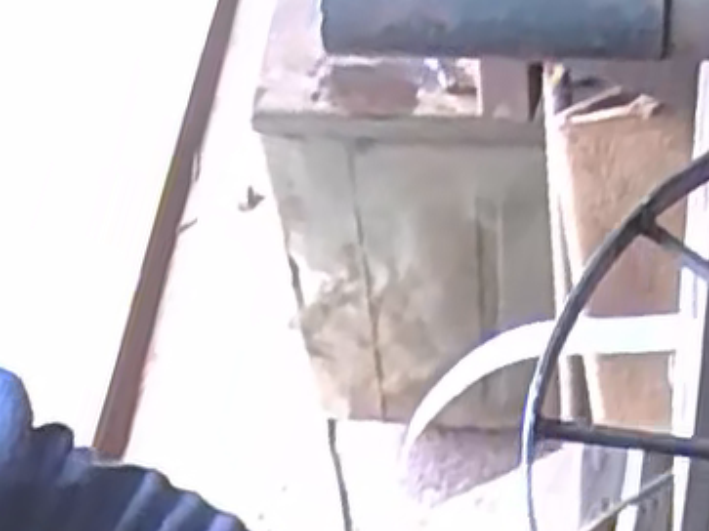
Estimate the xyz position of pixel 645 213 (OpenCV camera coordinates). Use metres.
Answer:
(0.081, -0.014, 0.345)

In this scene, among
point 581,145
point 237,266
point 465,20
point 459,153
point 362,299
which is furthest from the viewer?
point 237,266

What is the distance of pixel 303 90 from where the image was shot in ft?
3.461

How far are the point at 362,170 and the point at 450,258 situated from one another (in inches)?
5.40

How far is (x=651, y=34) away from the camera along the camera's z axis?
0.464m

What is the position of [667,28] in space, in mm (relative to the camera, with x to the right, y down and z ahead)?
(117, -89, 458)

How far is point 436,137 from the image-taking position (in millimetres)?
1058

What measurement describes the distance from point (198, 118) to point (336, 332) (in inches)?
22.11

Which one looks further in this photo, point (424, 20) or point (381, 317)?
point (381, 317)

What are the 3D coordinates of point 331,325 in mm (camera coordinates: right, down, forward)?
(-23, 60, 1290)

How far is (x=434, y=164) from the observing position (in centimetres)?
107.8

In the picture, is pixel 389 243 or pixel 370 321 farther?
pixel 370 321

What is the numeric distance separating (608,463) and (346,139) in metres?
0.384

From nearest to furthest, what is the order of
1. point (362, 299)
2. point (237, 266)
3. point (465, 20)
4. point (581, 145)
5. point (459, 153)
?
point (465, 20), point (581, 145), point (459, 153), point (362, 299), point (237, 266)

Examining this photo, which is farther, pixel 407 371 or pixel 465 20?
pixel 407 371

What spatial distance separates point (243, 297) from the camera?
1.635m

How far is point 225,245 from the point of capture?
5.346 ft

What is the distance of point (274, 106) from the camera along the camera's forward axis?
106.0cm

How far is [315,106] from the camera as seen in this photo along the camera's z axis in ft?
3.471

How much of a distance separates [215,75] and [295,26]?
25.35 inches

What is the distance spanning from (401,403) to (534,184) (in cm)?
40.0

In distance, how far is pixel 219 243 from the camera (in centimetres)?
163.5

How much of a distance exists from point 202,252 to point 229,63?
0.251m
